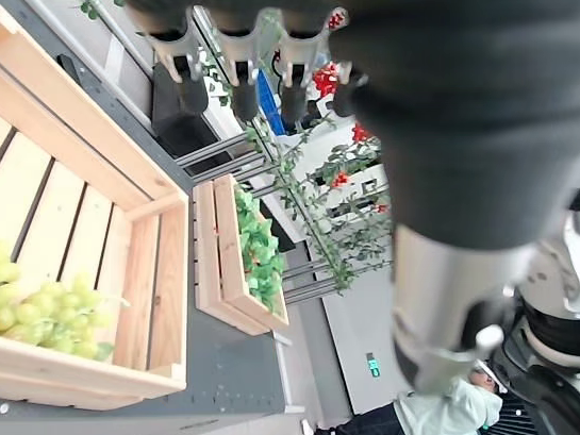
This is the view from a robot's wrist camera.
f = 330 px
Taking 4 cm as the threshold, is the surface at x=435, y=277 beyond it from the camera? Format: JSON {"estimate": true}
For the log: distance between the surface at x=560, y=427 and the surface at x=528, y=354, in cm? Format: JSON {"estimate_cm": 6.7}
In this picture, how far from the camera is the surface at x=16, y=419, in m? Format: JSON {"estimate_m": 0.342}
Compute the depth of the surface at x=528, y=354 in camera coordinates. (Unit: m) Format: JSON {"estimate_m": 0.282}
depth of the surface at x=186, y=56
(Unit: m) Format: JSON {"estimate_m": 0.138}
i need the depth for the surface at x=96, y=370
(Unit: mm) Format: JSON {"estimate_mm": 317}
